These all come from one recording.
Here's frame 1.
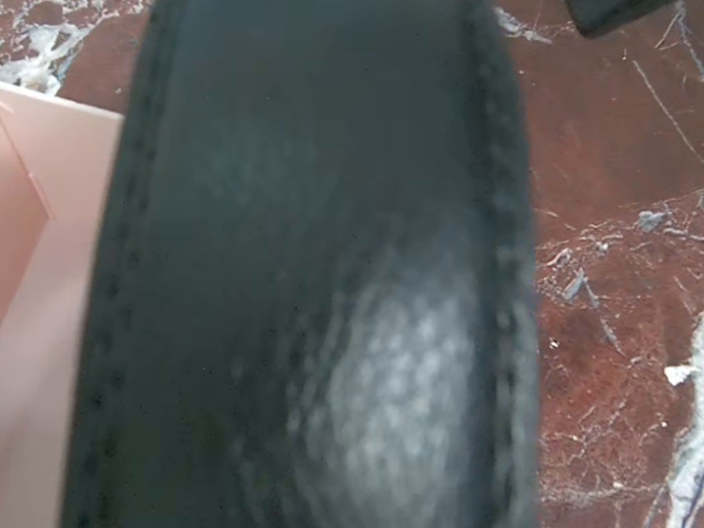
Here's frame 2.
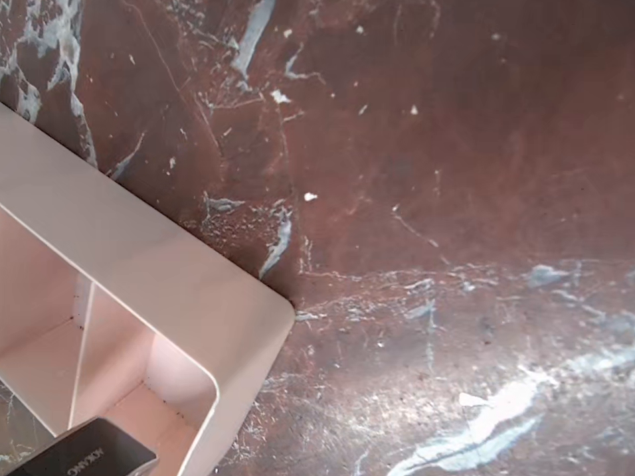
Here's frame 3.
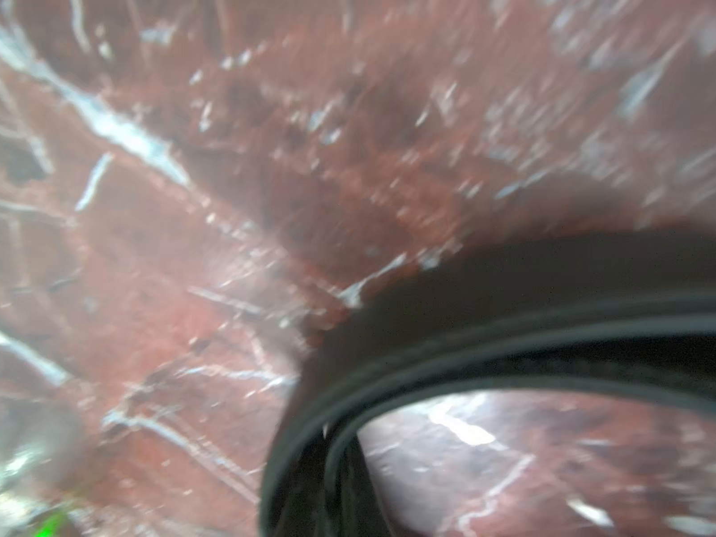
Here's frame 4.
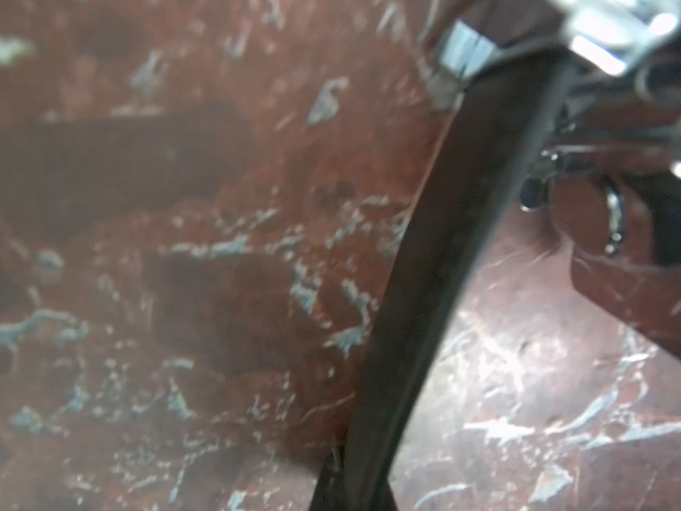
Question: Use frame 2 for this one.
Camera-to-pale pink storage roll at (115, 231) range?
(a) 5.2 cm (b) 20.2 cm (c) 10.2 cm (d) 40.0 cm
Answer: b

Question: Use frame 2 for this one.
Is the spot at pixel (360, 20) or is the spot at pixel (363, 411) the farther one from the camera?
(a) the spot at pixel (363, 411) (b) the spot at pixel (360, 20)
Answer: a

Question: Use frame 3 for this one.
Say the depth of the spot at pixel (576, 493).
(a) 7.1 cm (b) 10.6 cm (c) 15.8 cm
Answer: b

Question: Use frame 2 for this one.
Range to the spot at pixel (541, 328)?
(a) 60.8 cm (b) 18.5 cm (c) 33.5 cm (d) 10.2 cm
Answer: b

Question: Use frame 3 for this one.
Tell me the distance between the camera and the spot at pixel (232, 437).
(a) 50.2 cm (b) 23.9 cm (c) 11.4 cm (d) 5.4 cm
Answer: c

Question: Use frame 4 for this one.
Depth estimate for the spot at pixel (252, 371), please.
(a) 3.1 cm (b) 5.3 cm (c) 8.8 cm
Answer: c

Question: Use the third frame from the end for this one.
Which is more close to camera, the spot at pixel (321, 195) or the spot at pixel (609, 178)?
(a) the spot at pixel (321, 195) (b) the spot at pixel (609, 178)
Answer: b

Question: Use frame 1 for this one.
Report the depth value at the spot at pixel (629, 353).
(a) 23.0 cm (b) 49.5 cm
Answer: a

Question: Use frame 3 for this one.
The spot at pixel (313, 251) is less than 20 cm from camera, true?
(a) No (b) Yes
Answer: b

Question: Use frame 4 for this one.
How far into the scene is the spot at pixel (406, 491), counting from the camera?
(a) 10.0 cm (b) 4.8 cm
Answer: a

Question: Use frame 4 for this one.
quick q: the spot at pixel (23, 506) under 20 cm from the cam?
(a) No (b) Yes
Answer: b

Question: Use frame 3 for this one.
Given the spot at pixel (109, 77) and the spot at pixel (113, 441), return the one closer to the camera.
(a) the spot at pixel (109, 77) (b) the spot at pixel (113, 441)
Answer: a

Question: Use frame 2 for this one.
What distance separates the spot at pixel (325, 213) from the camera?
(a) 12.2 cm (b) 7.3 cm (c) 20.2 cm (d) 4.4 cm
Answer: c

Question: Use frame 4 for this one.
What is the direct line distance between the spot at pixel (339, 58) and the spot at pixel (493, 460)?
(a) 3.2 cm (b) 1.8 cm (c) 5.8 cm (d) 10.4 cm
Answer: d

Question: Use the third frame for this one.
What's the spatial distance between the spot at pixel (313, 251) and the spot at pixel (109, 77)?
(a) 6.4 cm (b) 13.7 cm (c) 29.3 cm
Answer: a

